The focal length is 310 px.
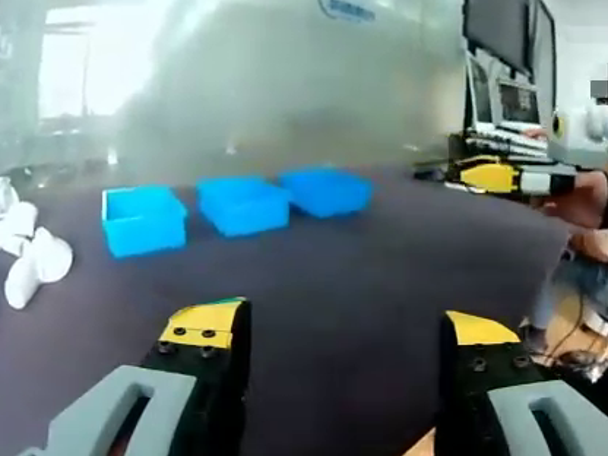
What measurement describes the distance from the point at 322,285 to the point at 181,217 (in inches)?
7.99

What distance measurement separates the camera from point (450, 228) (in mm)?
484

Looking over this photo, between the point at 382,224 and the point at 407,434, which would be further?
the point at 382,224

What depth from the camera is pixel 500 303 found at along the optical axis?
0.910 feet

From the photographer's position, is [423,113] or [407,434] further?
[423,113]

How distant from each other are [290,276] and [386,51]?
93.7cm

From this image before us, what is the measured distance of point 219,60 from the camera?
2.157 ft

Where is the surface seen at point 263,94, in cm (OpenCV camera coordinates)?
(-11.3, -34.5, 75.7)

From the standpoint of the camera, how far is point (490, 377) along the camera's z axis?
6.4 centimetres

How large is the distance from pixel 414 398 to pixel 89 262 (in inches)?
15.25

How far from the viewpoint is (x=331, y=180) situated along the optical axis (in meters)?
0.649

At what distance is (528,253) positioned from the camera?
37.5 cm

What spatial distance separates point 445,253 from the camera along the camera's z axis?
0.397 m

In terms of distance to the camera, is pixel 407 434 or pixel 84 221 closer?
pixel 407 434

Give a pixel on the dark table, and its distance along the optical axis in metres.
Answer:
(351, 260), 0.390 metres

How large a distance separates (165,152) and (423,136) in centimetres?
100.8

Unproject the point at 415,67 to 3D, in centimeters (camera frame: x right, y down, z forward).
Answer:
(43.2, -62.2, 104.2)

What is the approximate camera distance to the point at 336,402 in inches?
7.46
